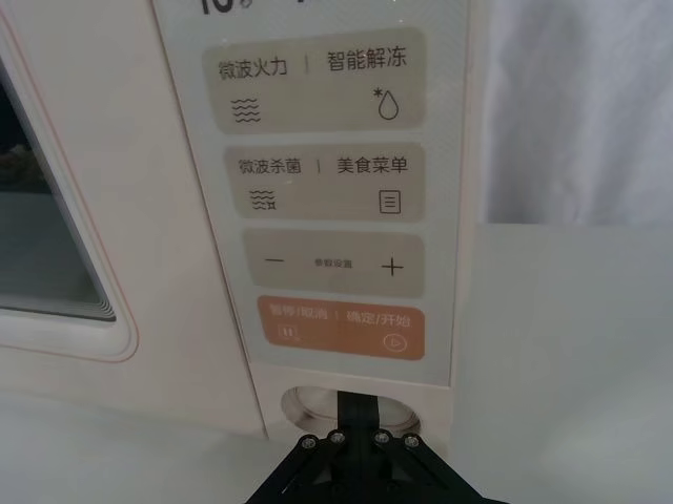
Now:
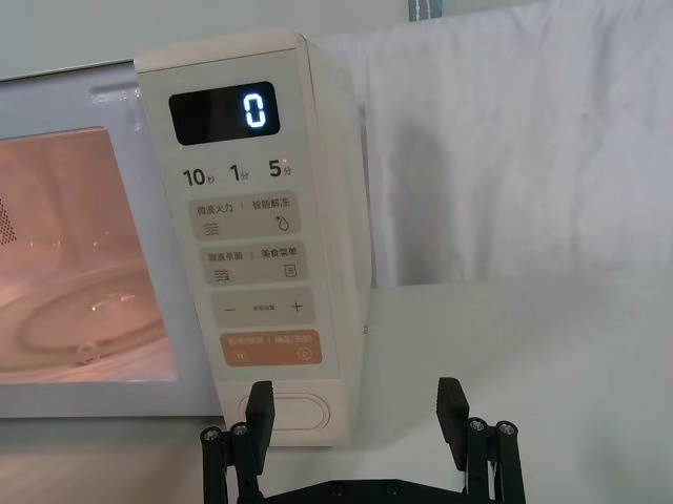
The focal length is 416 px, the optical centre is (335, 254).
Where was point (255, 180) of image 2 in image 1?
[336, 3]
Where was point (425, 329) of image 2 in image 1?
[536, 288]
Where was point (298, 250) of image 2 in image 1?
[410, 163]
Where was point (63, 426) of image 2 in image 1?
hidden
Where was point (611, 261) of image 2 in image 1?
out of view
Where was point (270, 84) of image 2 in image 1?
out of view
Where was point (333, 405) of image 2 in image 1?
[429, 419]
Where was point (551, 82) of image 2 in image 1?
out of view
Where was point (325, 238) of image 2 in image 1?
[469, 143]
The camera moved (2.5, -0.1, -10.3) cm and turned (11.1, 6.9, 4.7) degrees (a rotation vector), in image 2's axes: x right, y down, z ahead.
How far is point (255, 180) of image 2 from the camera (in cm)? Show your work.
Match in image 1: (336, 3)
Lens distortion: small
Corrected for the turn = (336, 3) rotated by (-11.1, -6.9, -4.7) degrees = (272, 103)
Shift in y = 103 - 180 = -77 px
Pixels from centre = 103 - 254 = -151 px
Depth = (focal length × move down - pixels from centre × move ahead) / shift = (416 × (-0.1) - (-151) × (-10.3)) / (-77) = (-41.6 - 1555.3) / (-77) = -1596.9 / (-77) = 20.7 cm
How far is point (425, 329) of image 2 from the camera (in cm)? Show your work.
Match in image 1: (536, 288)
Lens distortion: small
Corrected for the turn = (536, 288) rotated by (-11.1, -6.9, -4.7) degrees = (488, 353)
Shift in x = 488 - 425 = 63 px
Pixels from centre = 488 - 335 = 153 px
Depth = (focal length × move right - pixels from centre × move ahead) / shift = (416 × 2.5 - 153 × (-10.3)) / 63 = (1040 - (-1575.9)) / 63 = 2615.9 / 63 = 41.5 cm
